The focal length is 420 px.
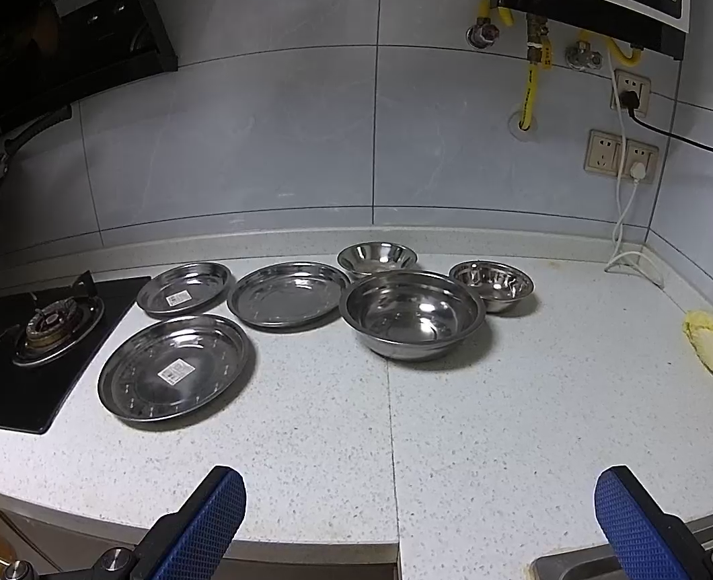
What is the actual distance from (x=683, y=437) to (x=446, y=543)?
12.35 inches

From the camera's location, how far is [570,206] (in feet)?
2.361

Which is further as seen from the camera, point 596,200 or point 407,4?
point 596,200

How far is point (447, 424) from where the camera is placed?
394 millimetres

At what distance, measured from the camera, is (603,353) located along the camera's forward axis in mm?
486

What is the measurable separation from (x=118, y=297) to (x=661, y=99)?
108.9 centimetres

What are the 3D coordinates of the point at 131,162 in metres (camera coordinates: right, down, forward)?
(-0.443, -0.260, 0.696)

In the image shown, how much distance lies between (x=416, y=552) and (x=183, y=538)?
0.260 m

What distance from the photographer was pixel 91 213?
2.432ft

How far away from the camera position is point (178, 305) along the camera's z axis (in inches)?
25.12

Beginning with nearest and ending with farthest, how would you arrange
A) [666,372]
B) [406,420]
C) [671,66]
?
[406,420] < [666,372] < [671,66]

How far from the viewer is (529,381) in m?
0.446

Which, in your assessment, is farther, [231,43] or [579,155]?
[579,155]

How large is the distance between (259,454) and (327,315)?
9.87 inches

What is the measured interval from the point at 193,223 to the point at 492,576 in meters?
0.750

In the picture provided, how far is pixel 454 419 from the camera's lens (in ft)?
1.310

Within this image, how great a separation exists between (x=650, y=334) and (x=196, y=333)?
0.687m

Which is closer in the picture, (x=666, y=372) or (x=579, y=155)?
(x=666, y=372)

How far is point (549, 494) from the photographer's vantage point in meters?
0.307

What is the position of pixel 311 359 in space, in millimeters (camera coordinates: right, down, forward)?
(-55, 84, 498)

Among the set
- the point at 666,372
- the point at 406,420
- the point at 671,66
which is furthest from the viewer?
the point at 671,66

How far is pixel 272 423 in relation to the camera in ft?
1.329

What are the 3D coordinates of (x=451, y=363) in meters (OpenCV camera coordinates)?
(0.113, 0.087, 0.482)
